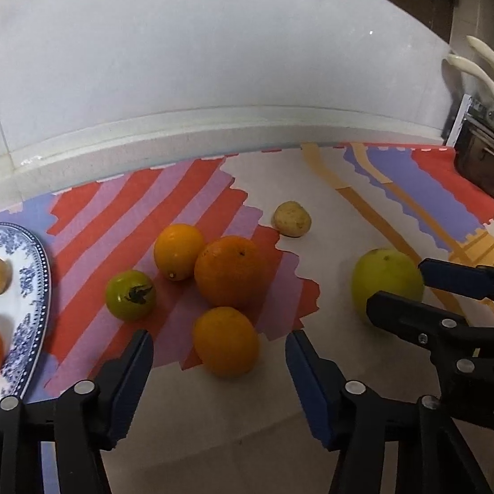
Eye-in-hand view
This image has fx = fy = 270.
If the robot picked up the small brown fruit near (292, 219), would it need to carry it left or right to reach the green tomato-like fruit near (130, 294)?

left

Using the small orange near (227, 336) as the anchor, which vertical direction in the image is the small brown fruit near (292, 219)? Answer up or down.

up

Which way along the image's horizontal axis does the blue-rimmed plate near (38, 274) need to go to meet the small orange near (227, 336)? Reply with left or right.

right

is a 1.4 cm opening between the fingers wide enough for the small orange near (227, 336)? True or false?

False

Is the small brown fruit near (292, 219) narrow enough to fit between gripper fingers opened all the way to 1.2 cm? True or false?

False

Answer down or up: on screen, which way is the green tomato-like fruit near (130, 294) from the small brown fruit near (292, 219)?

down

